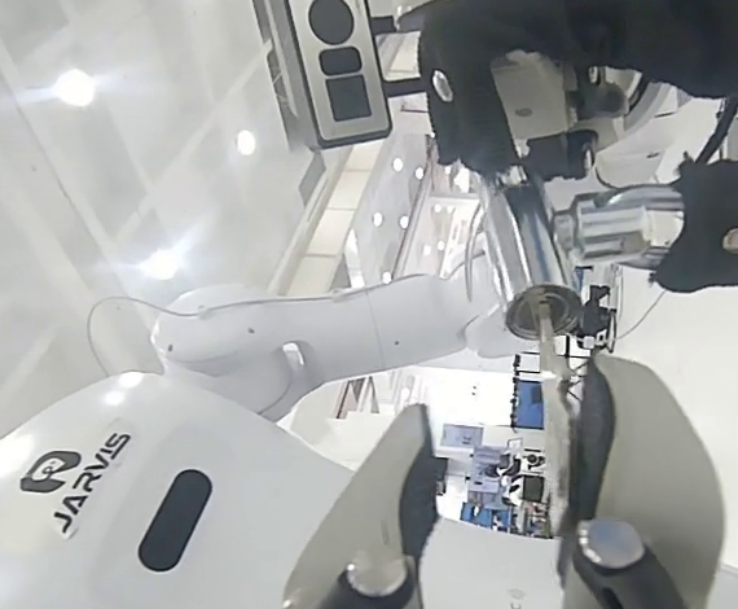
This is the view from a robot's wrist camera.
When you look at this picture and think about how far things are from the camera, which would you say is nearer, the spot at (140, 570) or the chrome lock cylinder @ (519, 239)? The chrome lock cylinder @ (519, 239).
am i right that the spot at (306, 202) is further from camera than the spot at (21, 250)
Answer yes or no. Yes.
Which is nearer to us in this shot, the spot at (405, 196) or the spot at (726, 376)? The spot at (726, 376).
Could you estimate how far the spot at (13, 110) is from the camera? ~360 centimetres.
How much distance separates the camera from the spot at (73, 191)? ~389 centimetres.
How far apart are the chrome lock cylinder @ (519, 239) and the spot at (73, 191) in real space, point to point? ~414 centimetres.
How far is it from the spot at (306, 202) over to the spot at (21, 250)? ~285 centimetres.
